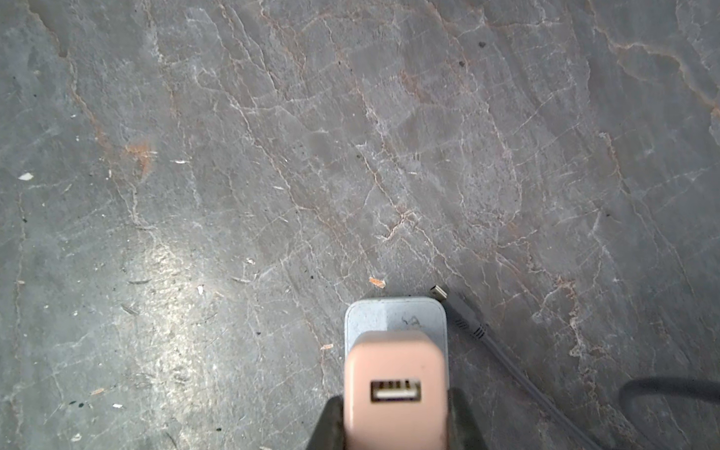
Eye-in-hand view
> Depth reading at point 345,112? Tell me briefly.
18.3 cm or so.
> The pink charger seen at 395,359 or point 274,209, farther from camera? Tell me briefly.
I'd go with point 274,209.
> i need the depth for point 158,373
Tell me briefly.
17.1 cm.
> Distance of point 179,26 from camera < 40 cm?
yes
